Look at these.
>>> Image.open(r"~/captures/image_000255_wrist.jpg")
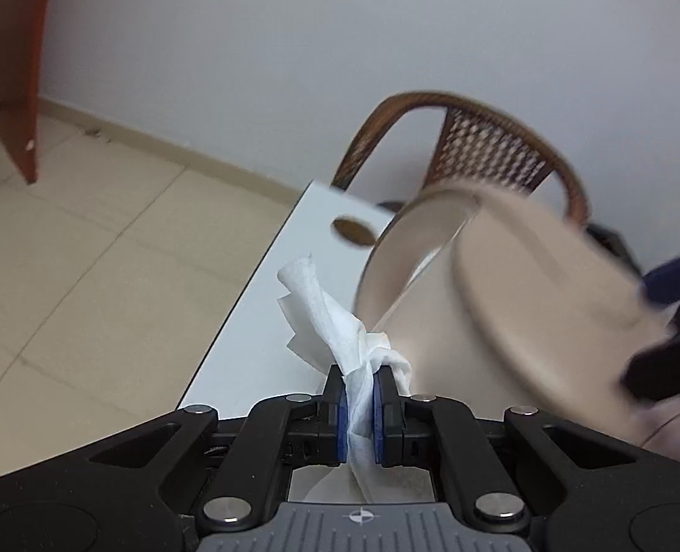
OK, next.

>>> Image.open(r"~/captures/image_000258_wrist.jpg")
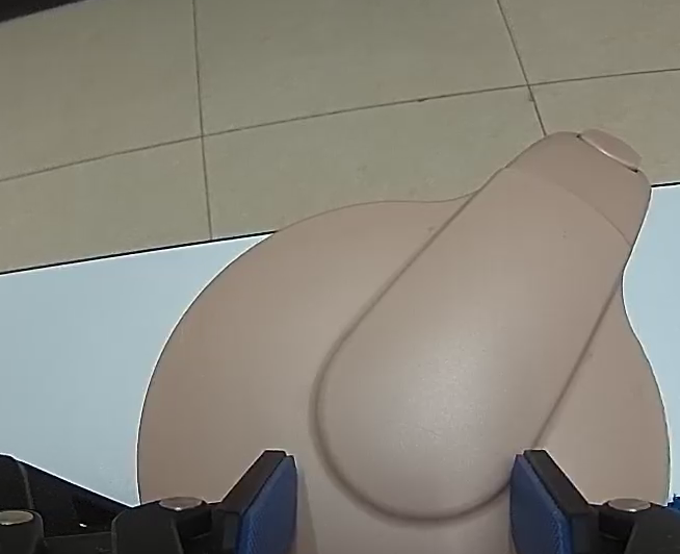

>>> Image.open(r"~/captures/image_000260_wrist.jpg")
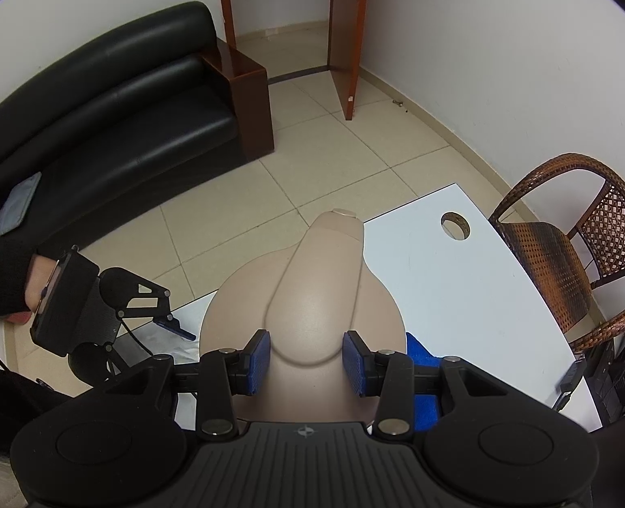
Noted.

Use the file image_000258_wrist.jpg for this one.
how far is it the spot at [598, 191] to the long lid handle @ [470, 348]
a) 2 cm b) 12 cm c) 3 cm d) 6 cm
d)

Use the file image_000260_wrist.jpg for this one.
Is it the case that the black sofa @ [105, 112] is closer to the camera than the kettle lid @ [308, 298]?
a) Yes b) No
b)

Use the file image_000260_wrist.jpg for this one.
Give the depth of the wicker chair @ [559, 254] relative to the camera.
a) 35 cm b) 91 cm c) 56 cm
b)

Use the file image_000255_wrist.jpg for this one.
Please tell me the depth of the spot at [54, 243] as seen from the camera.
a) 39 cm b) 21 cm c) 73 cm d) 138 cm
d)

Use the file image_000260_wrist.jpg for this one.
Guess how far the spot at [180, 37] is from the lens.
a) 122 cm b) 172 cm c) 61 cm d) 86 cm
a)

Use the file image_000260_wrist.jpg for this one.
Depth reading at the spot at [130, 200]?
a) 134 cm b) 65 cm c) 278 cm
a)

